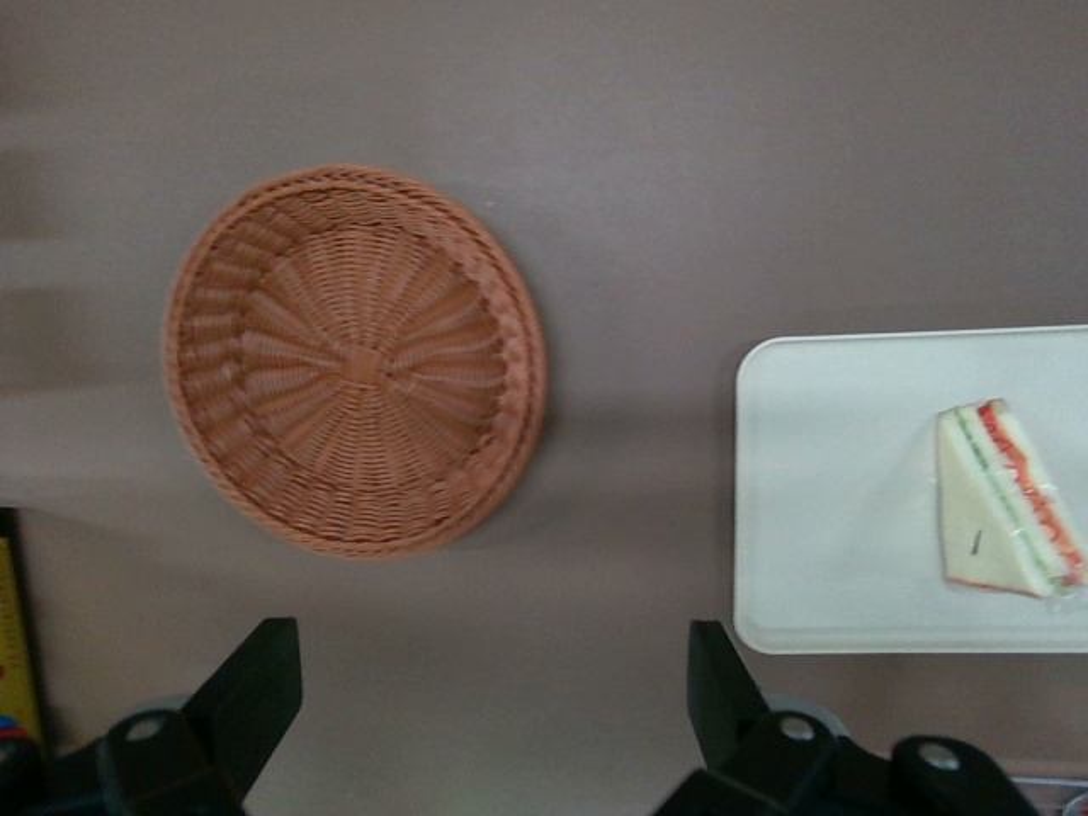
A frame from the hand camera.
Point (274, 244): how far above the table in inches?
1.0
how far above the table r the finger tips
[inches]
14.8
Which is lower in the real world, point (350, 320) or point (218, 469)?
point (350, 320)
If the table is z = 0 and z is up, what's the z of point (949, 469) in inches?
0.8
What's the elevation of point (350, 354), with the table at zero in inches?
0.6
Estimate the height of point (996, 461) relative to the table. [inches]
1.5
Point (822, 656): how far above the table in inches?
0.0
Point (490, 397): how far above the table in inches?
0.6
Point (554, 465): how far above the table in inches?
0.0
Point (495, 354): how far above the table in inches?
0.6
